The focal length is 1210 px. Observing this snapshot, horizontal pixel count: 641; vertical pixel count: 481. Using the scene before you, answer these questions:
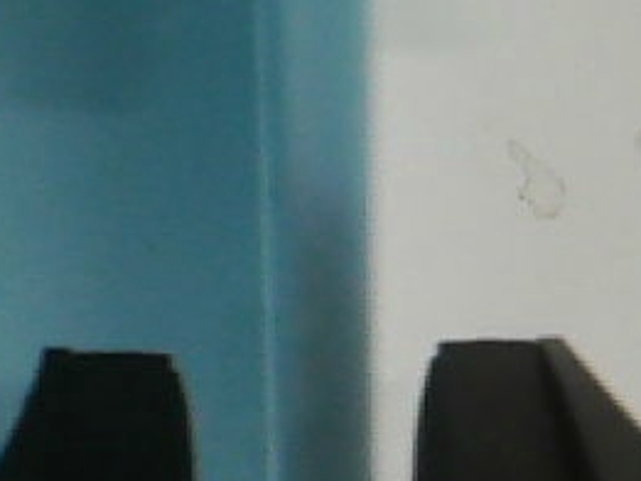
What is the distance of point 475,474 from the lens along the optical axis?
95 mm

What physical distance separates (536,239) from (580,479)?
0.075 metres

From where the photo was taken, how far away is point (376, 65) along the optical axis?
17.2 cm

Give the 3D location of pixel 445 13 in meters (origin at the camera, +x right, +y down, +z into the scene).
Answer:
(0.017, -0.031, 0.162)

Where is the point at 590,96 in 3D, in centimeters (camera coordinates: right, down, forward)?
(3.6, -1.9, 16.0)

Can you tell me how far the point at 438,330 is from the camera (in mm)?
176

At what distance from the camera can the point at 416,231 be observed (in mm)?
174

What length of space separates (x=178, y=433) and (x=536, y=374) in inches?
1.22

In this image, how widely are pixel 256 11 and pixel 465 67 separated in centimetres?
3.2

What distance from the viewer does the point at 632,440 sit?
9.7cm

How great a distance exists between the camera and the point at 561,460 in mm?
97

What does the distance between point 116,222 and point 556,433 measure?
3.73 inches

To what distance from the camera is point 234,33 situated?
6.86 inches

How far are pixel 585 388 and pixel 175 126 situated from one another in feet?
0.290

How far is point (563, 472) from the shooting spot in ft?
0.314

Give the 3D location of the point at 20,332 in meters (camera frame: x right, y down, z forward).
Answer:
(-0.045, 0.014, 0.184)

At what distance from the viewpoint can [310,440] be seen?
7.75 inches
